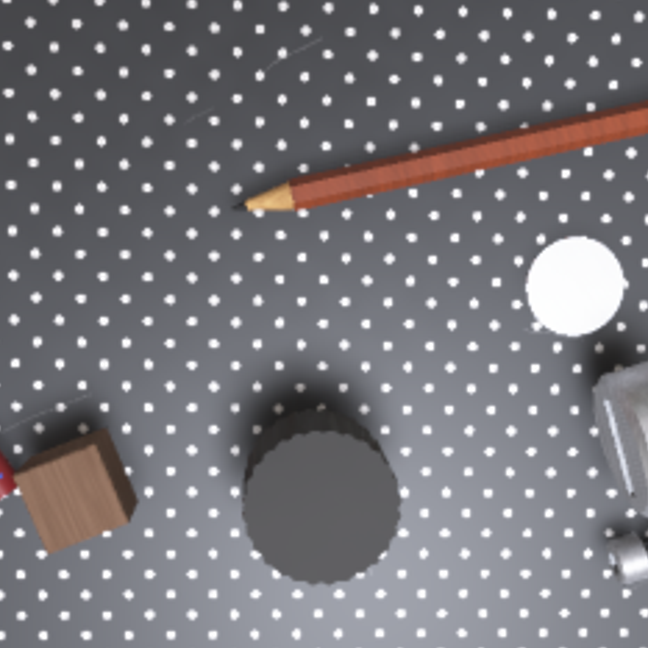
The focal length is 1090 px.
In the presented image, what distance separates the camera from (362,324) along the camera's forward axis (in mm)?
286

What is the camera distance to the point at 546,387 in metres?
0.290

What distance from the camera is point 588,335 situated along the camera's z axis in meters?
0.290

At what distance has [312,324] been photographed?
0.285 metres
